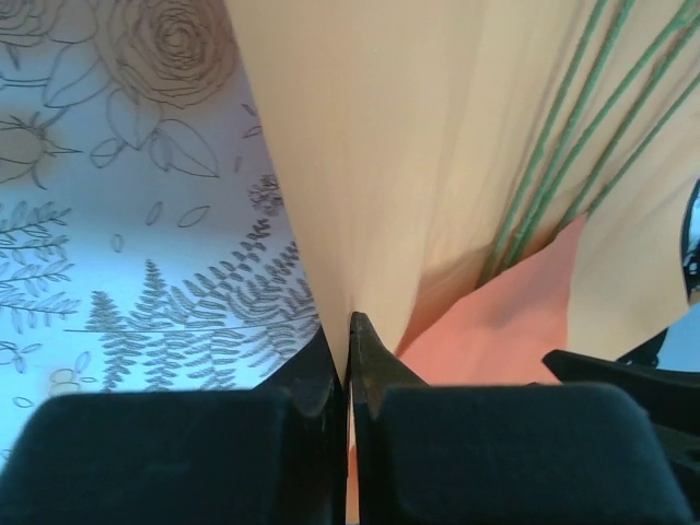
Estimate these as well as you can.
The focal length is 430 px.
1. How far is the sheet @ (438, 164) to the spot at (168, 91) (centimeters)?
Roughly 13.2 centimeters.
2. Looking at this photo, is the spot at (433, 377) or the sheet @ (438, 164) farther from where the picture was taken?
It would be the spot at (433, 377).
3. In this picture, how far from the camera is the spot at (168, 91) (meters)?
It's about 0.133 meters away.
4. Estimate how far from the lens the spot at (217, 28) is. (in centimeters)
It's roughly 13.4 centimeters from the lens.
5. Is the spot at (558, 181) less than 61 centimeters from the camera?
yes
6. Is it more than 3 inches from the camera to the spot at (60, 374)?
yes
